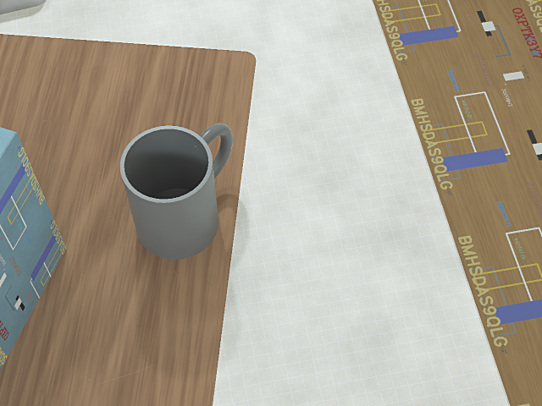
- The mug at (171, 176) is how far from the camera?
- 70.9 centimeters
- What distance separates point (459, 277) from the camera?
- 68.9 centimeters
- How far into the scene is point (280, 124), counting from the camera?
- 76.5 centimeters
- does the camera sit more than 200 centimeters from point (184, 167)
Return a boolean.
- False
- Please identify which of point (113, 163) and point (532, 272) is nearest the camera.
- Point (113, 163)
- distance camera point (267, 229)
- 71.1 centimeters
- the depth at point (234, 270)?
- 69.1 centimeters
